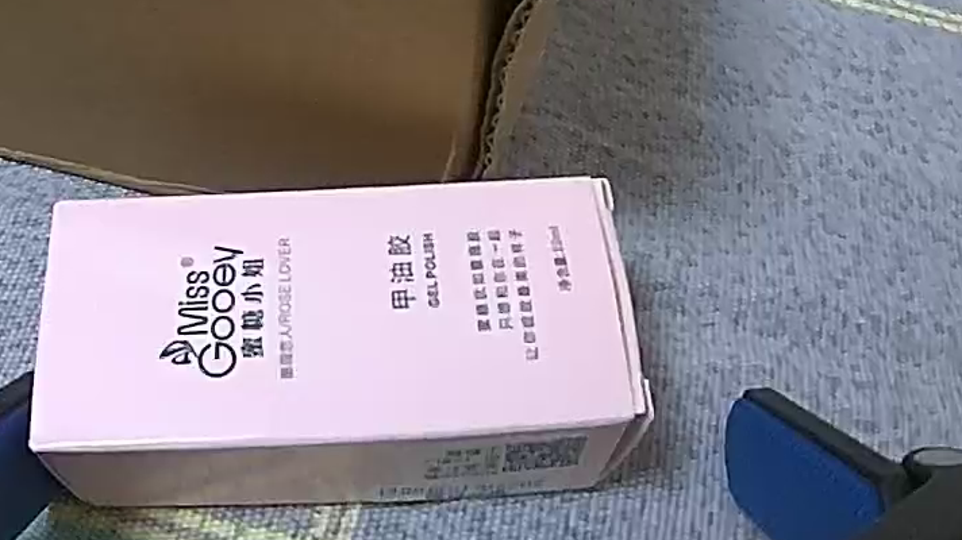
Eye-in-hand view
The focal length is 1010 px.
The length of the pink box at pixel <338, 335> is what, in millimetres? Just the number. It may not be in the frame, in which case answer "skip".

79

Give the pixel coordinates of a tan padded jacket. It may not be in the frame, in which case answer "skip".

skip

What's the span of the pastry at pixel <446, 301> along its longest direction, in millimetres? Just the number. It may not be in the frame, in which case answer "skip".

skip

